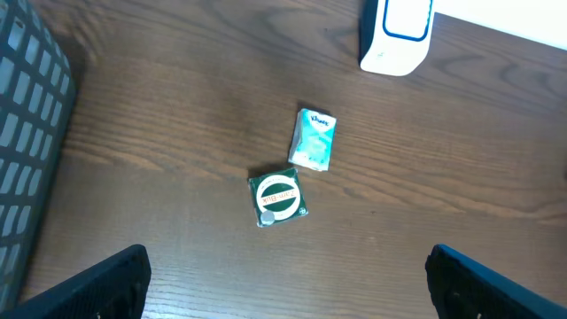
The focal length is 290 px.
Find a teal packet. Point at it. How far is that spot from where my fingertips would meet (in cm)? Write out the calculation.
Where the fingertips would meet: at (283, 262), depth ≈ 9.5 cm
Teal packet: at (314, 134), depth ≈ 38.0 cm
Ahead = object depth - fingertip depth = 38.0 - 9.5 = 28.5 cm
Right of the fingertips ≈ 3.8 cm
Down from the fingertips ≈ -6.8 cm
Straight-line distance = sqrt(ahead^2 + right^2 + down^2) = sqrt(28.5^2 + 3.8^2 + (-6.8)^2) = 29.5 cm
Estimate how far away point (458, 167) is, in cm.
46.1
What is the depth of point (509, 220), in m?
0.465
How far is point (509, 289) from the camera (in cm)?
6.4
